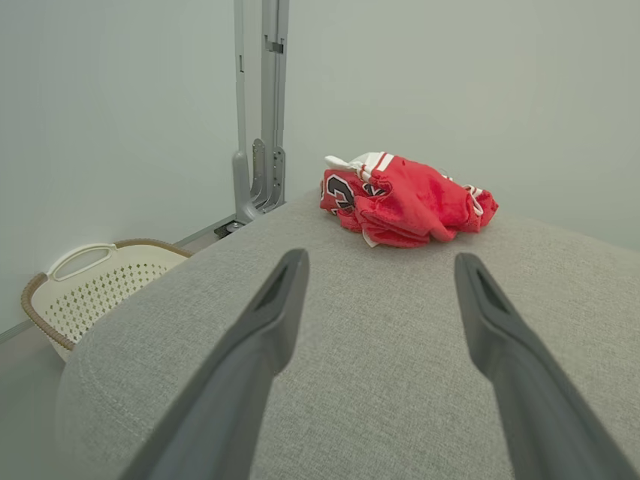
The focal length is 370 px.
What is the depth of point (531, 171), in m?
0.684
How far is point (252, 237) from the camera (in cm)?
36.5
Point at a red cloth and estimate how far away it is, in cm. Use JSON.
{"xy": [395, 202], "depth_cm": 32.9}
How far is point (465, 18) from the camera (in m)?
0.595
